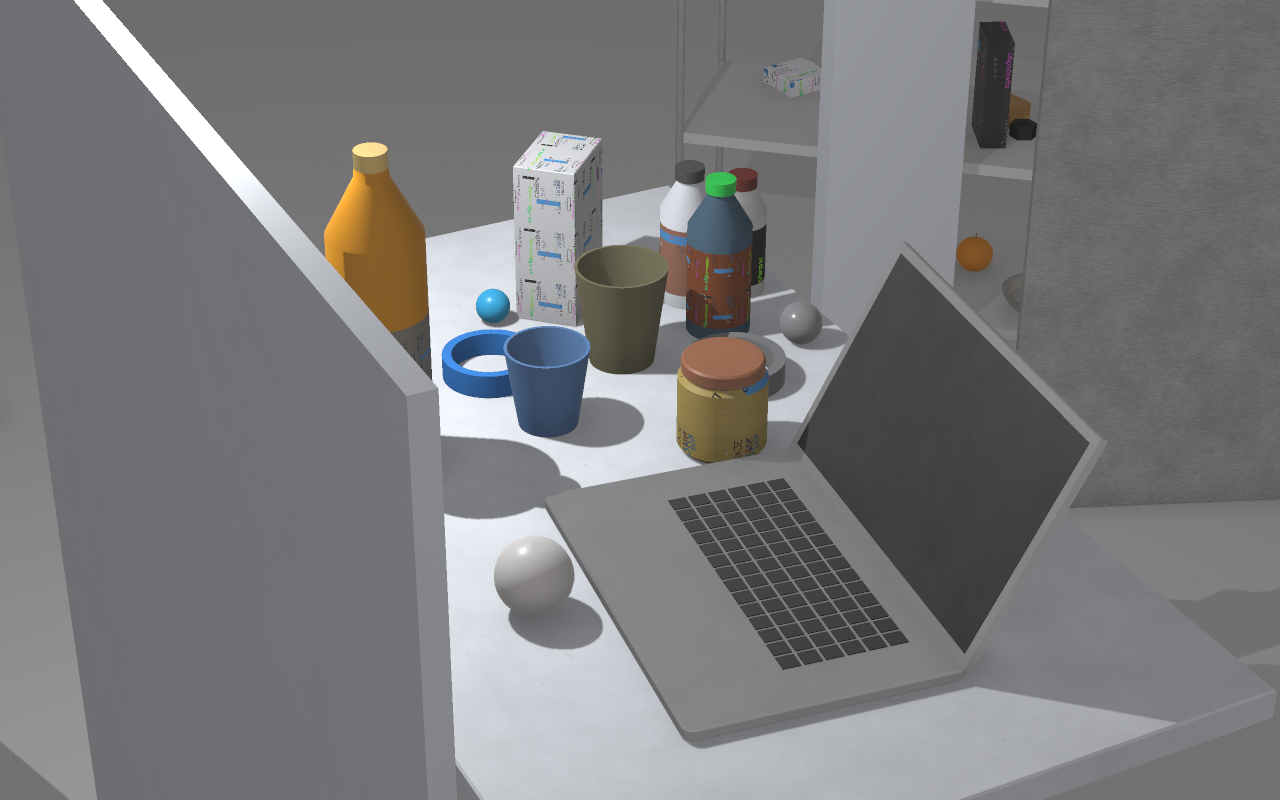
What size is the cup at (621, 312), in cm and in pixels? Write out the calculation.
Physical size: about 12.9 cm
Opposite edges: (621, 245), (621, 374)
Size in pixels = 374 - 245 = 129 px
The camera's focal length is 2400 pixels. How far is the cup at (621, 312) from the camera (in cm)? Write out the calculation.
Depth = focal length * physical size / size in pixels = 2400 * 12.9 / 129 = 240.0 cm
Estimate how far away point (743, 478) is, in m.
2.167
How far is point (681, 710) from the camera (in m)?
1.875
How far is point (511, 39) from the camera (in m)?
4.950
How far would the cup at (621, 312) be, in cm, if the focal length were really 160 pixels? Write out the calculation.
Depth = focal length * physical size / size in pixels = 160 * 12.9 / 129 = 16.0 cm
